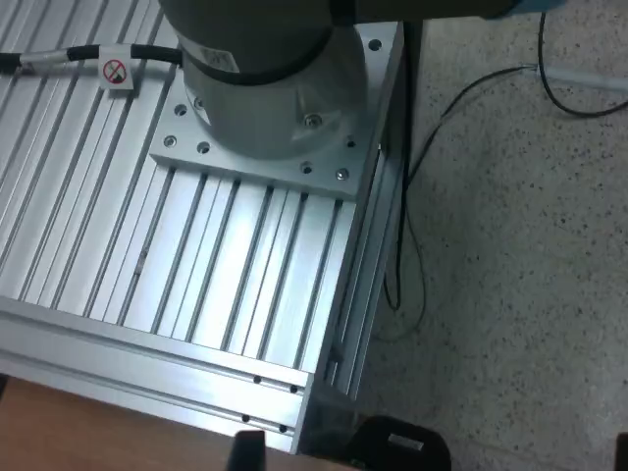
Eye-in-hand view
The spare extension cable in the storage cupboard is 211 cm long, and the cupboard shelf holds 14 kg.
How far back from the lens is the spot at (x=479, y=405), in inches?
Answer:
44.4 inches.
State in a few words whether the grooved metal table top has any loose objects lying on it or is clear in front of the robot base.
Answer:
Clear of loose objects
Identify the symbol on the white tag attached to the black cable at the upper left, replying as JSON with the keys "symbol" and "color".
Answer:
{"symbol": "prohibition circle with a diagonal bar", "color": "red"}
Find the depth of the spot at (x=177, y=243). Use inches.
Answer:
19.3 inches.
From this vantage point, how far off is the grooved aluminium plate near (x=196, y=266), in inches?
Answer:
19.0 inches.
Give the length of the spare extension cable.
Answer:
The spare extension cable is 211 cm long.
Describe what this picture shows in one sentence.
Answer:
A grey robot base is bolted to a grooved metal table, with black cables hanging beside it over a speckled floor.
